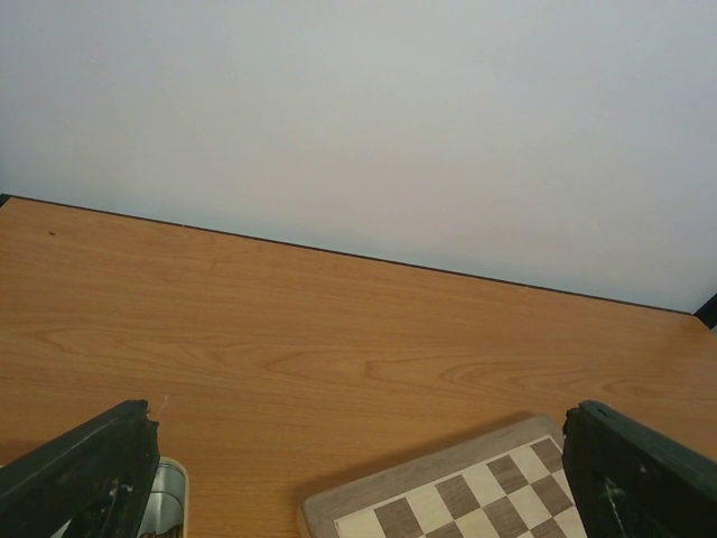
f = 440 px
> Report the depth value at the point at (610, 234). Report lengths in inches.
27.0
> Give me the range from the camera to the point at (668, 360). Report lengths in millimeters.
662
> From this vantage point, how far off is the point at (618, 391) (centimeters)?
56.9
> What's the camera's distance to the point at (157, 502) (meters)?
0.303
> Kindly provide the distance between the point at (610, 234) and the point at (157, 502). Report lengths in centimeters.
69.7
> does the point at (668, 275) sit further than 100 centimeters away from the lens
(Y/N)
N
